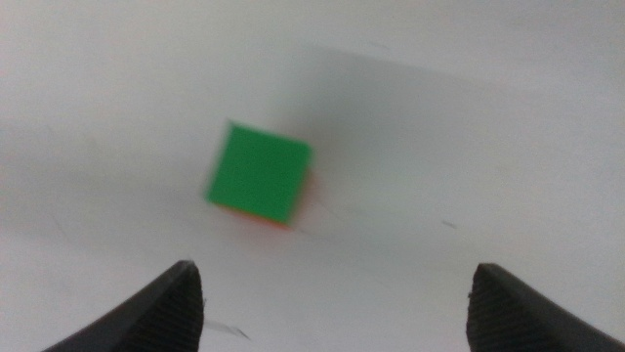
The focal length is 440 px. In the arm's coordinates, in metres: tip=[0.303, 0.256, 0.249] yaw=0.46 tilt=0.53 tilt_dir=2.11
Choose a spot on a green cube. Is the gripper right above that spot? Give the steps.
Green cube: at (260, 173)
Spot straight below the gripper: (335, 266)
Gap right in the image: about -0.044 m
Gap up in the image: about 0.056 m
Image right, in the arm's axes = (cos(yaw), sin(yaw)) = (cos(0.46), sin(0.46)) = (0.896, 0.444)
Image up, in the arm's axes = (-sin(yaw), cos(yaw)) = (-0.444, 0.896)
Move = gap right * image right + gap up * image up = -0.044 * (0.896, 0.444) + 0.056 * (-0.444, 0.896) = (-0.064, 0.031) m
New position = tip + move = (0.303, 0.256) + (-0.064, 0.031) = (0.239, 0.287) m
Length of the move = sqrt((-0.064)^2 + 0.031^2) = 0.071 m
Lined up (within 0.02 m)? 0.071 >= 0.02, so no
